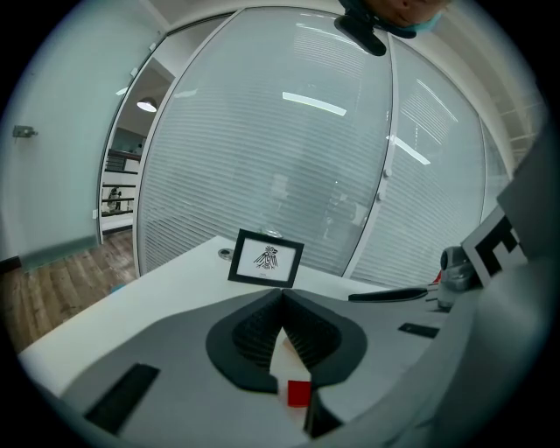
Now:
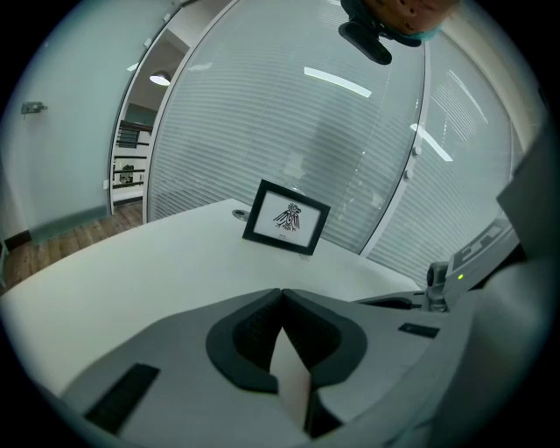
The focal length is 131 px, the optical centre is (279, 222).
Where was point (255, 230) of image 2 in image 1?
[238, 272]
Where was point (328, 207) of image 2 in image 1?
[302, 244]
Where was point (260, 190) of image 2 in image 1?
[239, 236]
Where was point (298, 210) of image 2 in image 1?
[275, 251]
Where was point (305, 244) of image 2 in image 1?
[285, 279]
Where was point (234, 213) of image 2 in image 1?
[220, 253]
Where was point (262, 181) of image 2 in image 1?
[241, 230]
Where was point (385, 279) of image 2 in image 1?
hidden
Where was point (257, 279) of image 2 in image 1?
hidden
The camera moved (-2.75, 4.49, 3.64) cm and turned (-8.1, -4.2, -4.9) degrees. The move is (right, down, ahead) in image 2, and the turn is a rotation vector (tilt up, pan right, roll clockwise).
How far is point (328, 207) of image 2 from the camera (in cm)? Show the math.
Same point in image 1: (302, 244)
Lens distortion: small
Without the rotation = (302, 244) rotated by (8.1, 4.2, 4.9) degrees = (310, 228)
Disparity in y = 228 − 207 = 21 px
Pixels from centre = 228 − 222 = 6 px
Depth = (focal length × move down − pixels from centre × move ahead) ÷ disparity = (131 × 4.49 − 6 × 3.64) ÷ 21 = (588.19 − 21.84) ÷ 21 = 566.35 ÷ 21 = 27.0 cm
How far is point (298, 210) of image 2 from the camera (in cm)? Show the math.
Same point in image 1: (275, 251)
Lens distortion: small
Without the rotation = (275, 251) rotated by (8.1, 4.2, 4.9) degrees = (283, 232)
Disparity in y = 232 − 210 = 22 px
Pixels from centre = 232 − 222 = 10 px
Depth = (focal length × move down − pixels from centre × move ahead) ÷ disparity = (131 × 4.49 − 10 × 3.64) ÷ 22 = (588.19 − 36.4) ÷ 22 = 551.79 ÷ 22 = 25.1 cm
